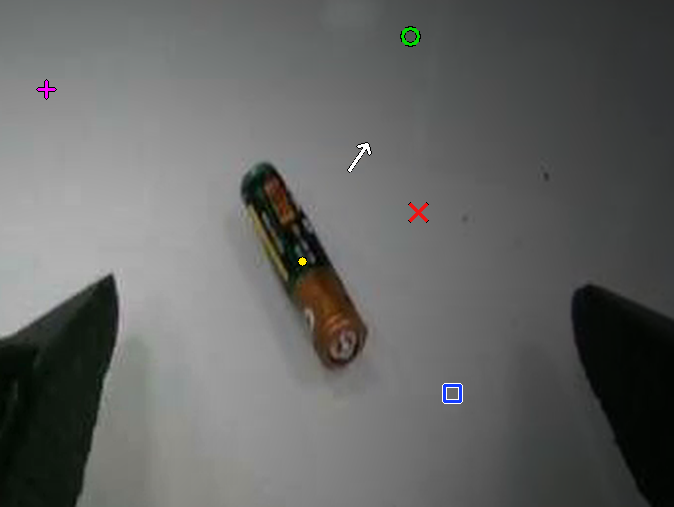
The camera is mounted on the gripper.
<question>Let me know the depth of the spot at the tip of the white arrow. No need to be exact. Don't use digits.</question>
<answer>one hundred seventy-one millimetres</answer>
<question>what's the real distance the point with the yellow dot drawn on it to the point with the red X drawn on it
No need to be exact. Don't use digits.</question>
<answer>thirty-eight millimetres</answer>
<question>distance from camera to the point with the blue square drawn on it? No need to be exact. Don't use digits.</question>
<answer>one hundred twenty-six millimetres</answer>
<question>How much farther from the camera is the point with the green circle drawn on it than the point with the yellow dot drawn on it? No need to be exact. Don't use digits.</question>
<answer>seventy-five millimetres</answer>
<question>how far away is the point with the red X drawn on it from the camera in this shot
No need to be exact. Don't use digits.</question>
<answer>one hundred fifty-six millimetres</answer>
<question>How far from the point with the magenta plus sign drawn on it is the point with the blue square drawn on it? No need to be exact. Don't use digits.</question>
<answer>one hundred twenty-nine millimetres</answer>
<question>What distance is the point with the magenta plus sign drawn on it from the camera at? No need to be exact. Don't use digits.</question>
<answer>one hundred seventy-seven millimetres</answer>
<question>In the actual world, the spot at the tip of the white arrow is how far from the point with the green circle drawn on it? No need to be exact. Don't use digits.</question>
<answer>forty-seven millimetres</answer>
